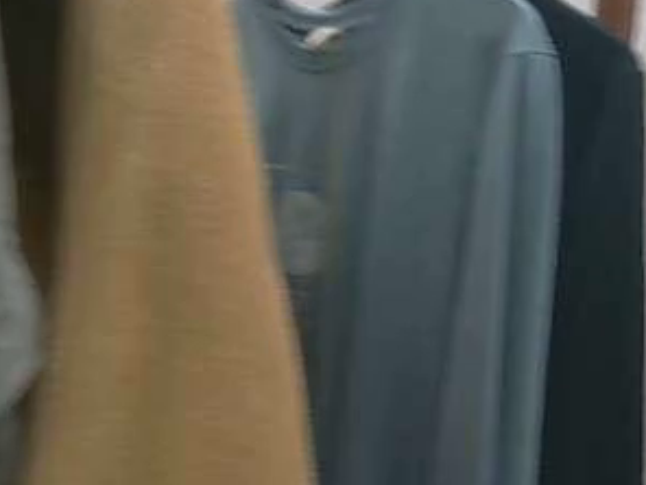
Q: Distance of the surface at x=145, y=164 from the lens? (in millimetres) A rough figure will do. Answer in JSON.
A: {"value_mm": 426}
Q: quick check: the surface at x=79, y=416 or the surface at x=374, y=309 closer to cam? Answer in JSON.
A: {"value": "surface at x=79, y=416"}
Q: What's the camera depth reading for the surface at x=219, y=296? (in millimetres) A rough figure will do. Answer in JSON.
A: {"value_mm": 429}
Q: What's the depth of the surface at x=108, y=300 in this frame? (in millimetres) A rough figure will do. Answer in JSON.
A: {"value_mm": 416}
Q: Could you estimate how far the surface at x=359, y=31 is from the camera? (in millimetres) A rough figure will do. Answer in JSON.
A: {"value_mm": 655}
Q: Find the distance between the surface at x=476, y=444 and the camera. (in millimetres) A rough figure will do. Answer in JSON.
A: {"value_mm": 539}
